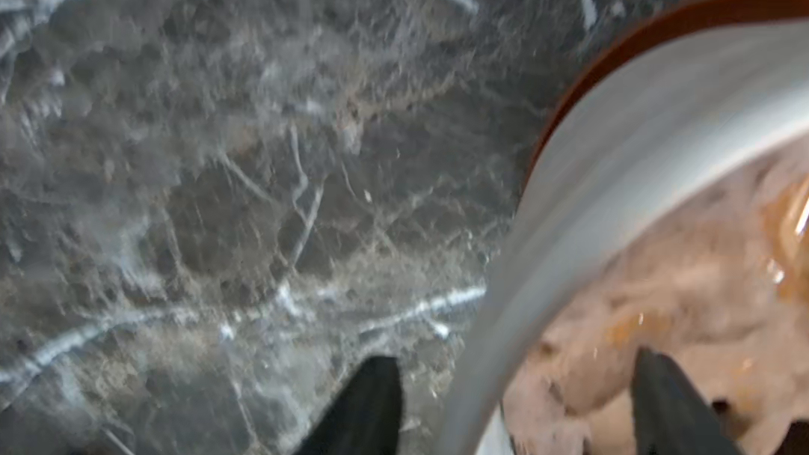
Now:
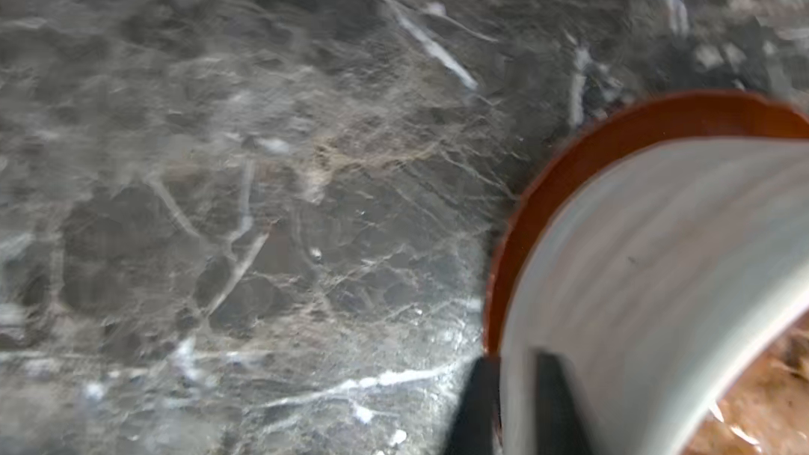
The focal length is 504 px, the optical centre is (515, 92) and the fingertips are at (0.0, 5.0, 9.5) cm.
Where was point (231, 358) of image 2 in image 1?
[321, 295]
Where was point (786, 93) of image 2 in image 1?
out of view
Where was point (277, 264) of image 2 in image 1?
[338, 212]
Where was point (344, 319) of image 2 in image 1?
[405, 252]
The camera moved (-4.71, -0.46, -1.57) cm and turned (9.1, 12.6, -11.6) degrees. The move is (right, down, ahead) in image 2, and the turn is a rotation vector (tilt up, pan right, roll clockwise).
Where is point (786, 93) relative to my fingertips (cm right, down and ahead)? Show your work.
Same point in image 1: out of view, so can't triangulate
Depth by eye ≈ 26.9 cm
Right of the camera = (x − centre x) × depth / focal length = (786 − 515) × 26.9 / 504 = 14.5 cm
Down from the camera = (y − centre y) × depth / focal length = (93 − 92) × 26.9 / 504 = 0.1 cm
From the fingertips = (right, down, depth) − fingertips = (14.5, 0.1, 26.9) − (0.0, 5.0, 9.5) = (14.5, -4.9, 17.4) cm
Between the fingers? no
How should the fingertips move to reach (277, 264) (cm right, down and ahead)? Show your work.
Same point in image 1: (338, 212)
Lens distortion: small
Corrected for the turn = (338, 212) rotated by (-9.1, -12.6, 11.6) degrees = (153, 263)
Parallax in x = 153 − 277 = -124 px
Pixels from centre = 153 − 515 = -362 px
Depth = (focal length × move right − pixels from centre × move ahead) / parallax = (504 × (-4.71) − (-362) × (-1.57)) / (-124) = (-2373.84 − 568.34) / (-124) = -2942.18 / (-124) = 23.7 cm
Right of the camera ≈ -11.2 cm
Down from the camera ≈ 7.6 cm
From the fingertips = (right, down, depth) − fingertips = (-11.2, 7.6, 23.7) − (0.0, 5.0, 9.5) = (-11.2, 2.6, 14.2) cm
Between the fingers? no
